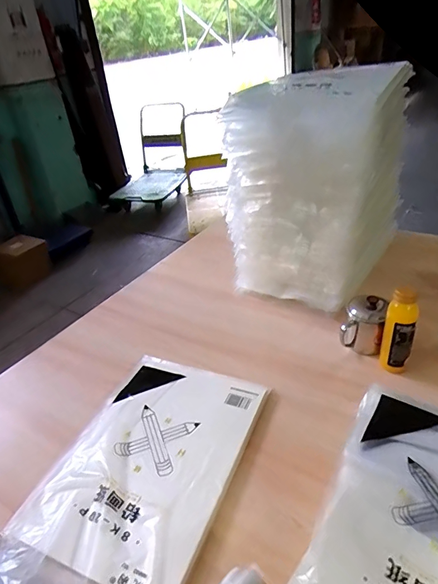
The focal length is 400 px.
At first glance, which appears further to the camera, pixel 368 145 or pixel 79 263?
pixel 79 263

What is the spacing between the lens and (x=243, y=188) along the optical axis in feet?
2.730

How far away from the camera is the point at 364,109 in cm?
67.4

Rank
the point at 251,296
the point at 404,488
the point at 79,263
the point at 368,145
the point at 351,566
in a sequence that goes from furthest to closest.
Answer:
the point at 79,263
the point at 251,296
the point at 368,145
the point at 404,488
the point at 351,566

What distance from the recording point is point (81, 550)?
52.7 cm

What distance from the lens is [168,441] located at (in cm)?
66.1

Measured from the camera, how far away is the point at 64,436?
761mm

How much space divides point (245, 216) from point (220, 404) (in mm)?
414

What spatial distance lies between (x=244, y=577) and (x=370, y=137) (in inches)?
26.44

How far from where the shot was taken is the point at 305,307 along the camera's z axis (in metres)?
0.936

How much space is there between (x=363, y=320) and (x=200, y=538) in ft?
1.597

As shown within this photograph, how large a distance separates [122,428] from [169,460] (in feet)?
0.332

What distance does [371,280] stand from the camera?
3.515 ft

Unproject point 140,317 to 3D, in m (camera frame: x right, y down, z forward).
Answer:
(-0.190, 0.062, 0.974)

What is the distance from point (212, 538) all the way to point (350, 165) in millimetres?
642

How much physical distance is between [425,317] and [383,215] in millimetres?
298

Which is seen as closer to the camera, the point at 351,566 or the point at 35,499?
the point at 351,566

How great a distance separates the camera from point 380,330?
0.772 meters

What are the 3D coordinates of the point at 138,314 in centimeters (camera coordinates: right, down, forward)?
(-19.8, 5.4, 98.3)

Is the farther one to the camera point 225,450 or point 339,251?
point 339,251

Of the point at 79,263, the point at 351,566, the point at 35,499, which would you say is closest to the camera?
the point at 351,566

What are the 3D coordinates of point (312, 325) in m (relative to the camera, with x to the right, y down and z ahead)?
(0.211, 0.075, 0.906)

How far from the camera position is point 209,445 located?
64.9 centimetres
